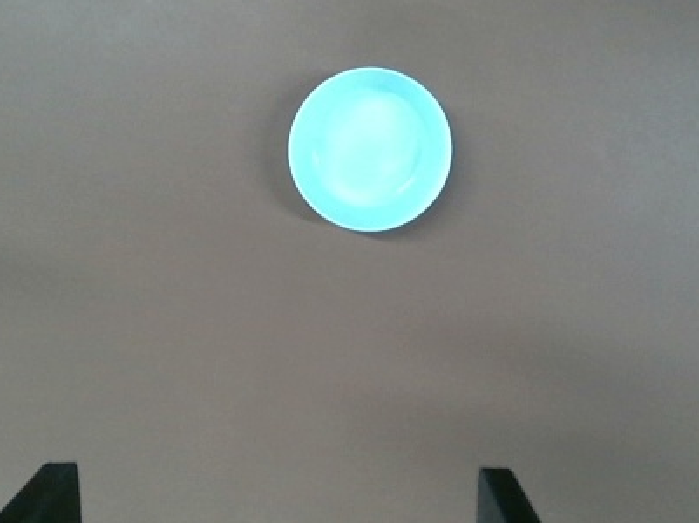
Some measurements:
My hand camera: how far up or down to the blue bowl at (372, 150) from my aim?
up: 84 mm
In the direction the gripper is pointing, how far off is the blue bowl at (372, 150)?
381 mm
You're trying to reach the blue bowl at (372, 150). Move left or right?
right
